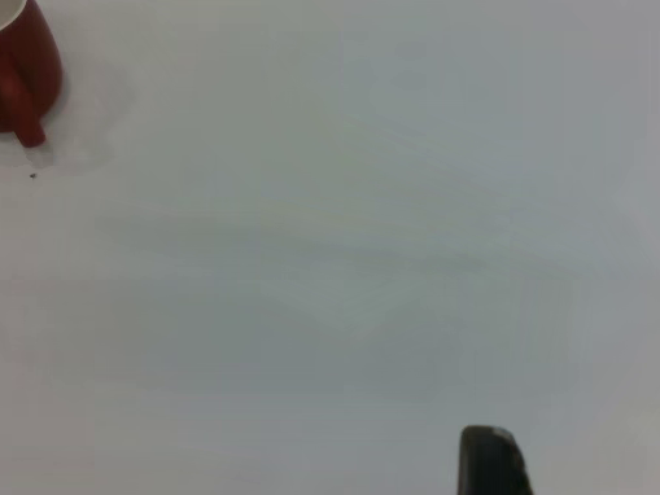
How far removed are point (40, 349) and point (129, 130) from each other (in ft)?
0.585

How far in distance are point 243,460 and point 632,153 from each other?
364 millimetres

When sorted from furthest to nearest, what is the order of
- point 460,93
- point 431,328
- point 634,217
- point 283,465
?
point 460,93, point 634,217, point 431,328, point 283,465

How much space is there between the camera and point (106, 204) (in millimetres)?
553

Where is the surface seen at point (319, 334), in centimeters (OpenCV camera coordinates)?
(-0.7, 5.7, 50.8)

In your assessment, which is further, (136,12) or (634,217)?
(136,12)

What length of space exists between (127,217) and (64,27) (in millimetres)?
190

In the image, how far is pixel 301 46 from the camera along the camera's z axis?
637 millimetres

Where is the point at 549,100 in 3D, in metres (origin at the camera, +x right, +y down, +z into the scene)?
(0.170, -0.115, 0.618)

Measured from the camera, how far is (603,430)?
1.579 feet

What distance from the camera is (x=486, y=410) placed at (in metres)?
0.486

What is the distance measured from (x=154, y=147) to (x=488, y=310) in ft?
0.872

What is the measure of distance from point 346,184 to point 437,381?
0.160 m

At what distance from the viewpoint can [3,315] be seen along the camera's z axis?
1.659 ft

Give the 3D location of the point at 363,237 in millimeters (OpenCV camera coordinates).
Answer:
(23, -7, 547)

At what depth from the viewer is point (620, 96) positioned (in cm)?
62.3

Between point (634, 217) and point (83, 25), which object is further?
point (83, 25)

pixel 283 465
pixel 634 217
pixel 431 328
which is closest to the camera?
pixel 283 465

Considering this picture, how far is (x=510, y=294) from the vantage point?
52.8 centimetres

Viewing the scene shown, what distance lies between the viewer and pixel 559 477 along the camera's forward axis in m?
0.466

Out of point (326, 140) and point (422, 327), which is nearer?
point (422, 327)

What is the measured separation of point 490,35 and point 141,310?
36.0cm

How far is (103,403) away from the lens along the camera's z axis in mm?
479
